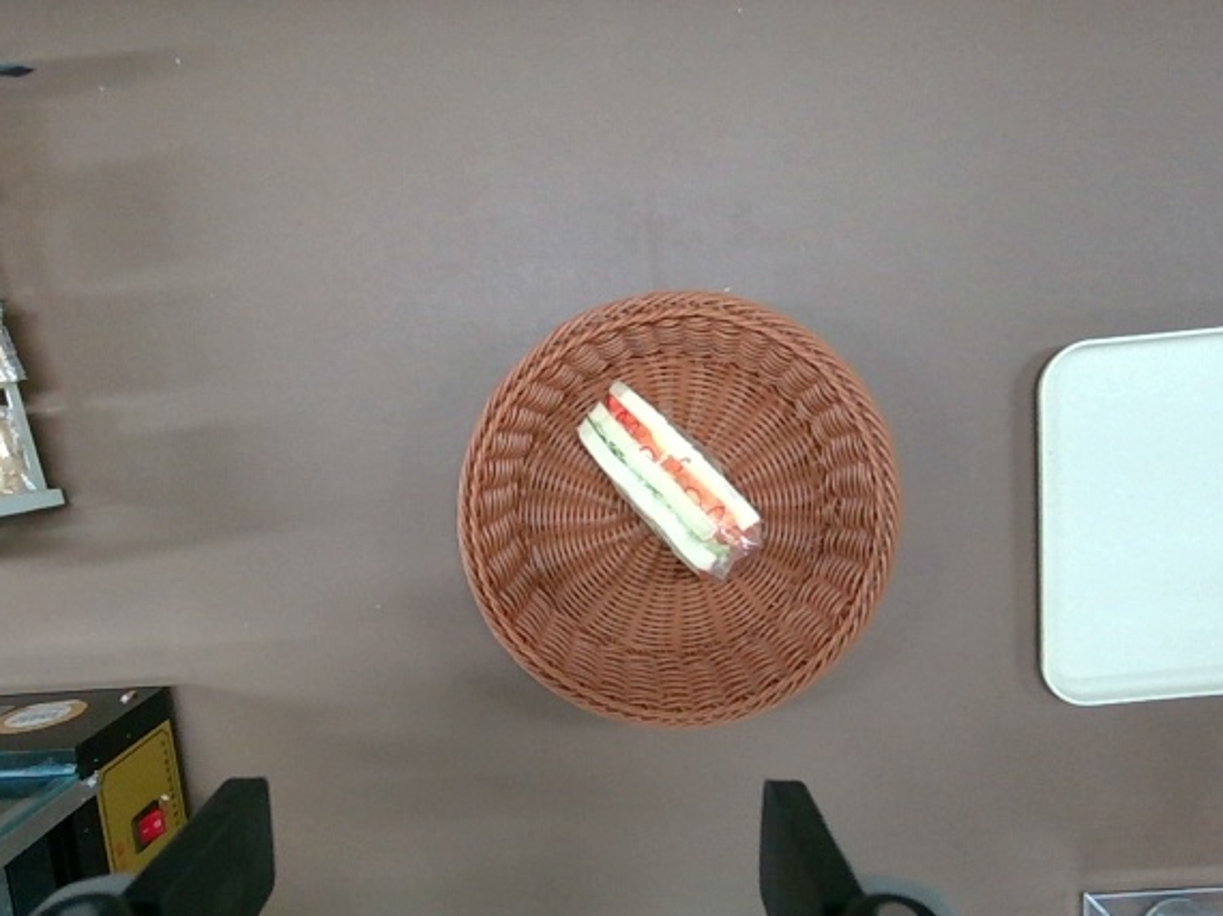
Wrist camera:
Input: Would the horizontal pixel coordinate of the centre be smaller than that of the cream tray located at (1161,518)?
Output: yes
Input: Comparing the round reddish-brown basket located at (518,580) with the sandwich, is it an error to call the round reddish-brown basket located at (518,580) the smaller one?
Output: yes
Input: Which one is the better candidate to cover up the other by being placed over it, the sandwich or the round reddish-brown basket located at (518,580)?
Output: the round reddish-brown basket
